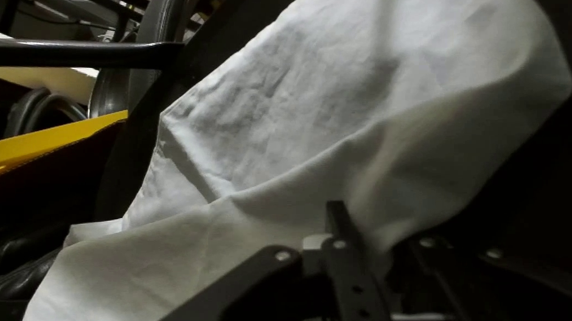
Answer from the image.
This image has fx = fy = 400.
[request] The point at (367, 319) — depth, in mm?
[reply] 85 mm
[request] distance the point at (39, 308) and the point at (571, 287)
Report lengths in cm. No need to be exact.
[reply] 32 cm
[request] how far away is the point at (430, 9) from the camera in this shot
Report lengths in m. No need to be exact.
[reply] 0.16 m
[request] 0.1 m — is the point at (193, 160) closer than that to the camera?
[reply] nope
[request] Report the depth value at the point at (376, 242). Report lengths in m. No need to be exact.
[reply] 0.14 m
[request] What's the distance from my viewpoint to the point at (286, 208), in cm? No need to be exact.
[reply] 19 cm
